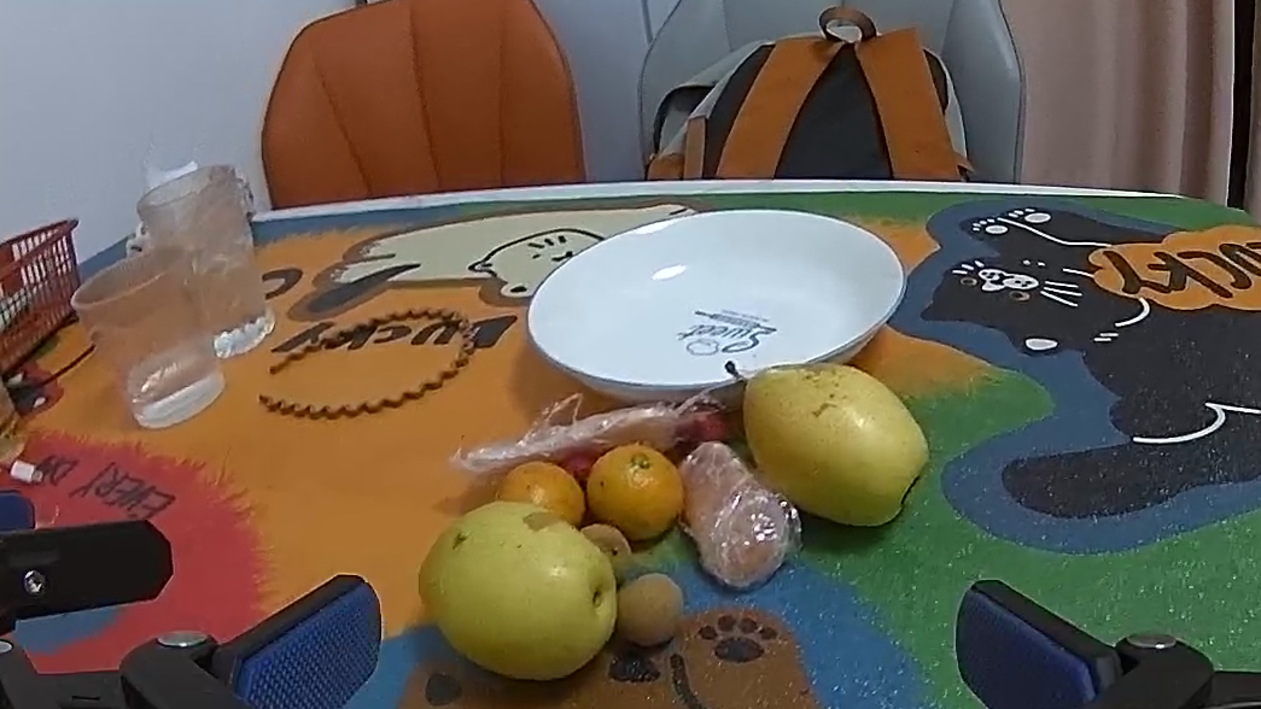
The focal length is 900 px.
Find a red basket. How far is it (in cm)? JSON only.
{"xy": [18, 291], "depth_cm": 66.1}
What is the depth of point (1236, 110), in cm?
145.6
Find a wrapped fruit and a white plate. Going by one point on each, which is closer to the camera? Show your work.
Wrapped fruit: at (736, 532), depth ≈ 34.5 cm
White plate: at (718, 303), depth ≈ 53.9 cm
Compare the depths: 34.5 < 53.9
Answer: wrapped fruit
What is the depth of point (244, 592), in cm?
38.2
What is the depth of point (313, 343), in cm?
59.8
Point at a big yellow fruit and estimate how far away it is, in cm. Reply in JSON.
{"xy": [519, 592], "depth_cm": 29.4}
